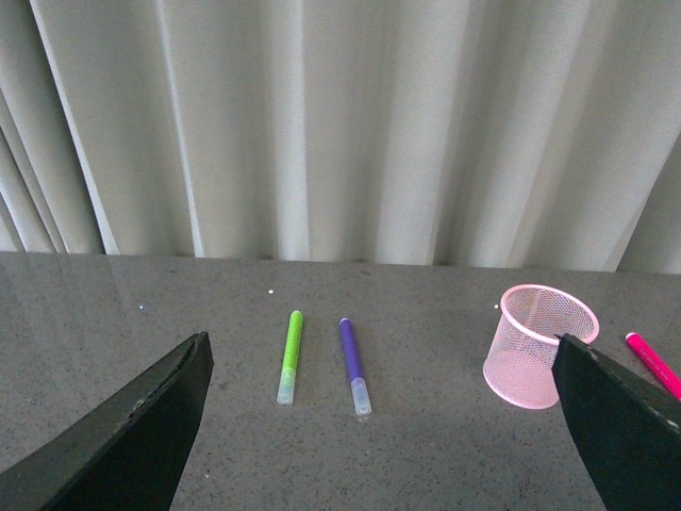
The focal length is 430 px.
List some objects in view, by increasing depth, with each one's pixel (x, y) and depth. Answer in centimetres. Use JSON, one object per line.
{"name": "pink mesh pen holder", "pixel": [521, 356], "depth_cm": 40.2}
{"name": "purple marker", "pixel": [362, 402], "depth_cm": 42.0}
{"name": "green marker", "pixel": [289, 362], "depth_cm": 45.7}
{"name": "pink marker", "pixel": [635, 342], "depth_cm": 51.3}
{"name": "gray curtain", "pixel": [542, 133], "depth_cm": 53.7}

